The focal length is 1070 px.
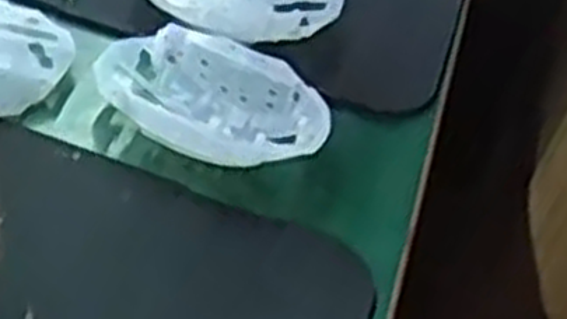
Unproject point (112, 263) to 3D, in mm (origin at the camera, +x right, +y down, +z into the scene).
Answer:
(-75, 46, 469)

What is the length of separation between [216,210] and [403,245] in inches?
3.62

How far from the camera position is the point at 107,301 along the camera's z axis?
45.8 centimetres

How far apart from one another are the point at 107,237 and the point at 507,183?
49.5 centimetres

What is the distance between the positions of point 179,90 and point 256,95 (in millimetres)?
39

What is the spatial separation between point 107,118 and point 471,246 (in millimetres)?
485

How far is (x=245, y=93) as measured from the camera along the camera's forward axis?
0.528 metres

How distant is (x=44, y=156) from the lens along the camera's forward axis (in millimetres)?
498

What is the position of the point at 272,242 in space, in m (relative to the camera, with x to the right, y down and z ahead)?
(-0.005, 0.037, 0.485)

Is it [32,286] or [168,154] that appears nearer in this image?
[32,286]

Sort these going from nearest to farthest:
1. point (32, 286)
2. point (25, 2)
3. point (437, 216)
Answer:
point (32, 286) < point (25, 2) < point (437, 216)

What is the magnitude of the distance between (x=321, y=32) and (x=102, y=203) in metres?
0.151

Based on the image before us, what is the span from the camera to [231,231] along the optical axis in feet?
1.602

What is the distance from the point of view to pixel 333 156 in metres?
0.521

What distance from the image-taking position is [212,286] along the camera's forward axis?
18.45 inches

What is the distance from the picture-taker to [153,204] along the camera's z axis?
49.1 cm

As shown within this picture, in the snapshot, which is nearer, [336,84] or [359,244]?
[359,244]

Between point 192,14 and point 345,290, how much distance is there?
0.162 metres

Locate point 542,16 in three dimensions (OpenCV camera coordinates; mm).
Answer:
(179, -100, 755)

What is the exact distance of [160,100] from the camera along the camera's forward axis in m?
0.525

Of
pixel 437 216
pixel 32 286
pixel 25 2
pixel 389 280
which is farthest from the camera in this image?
pixel 437 216

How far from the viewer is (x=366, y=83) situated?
552 mm
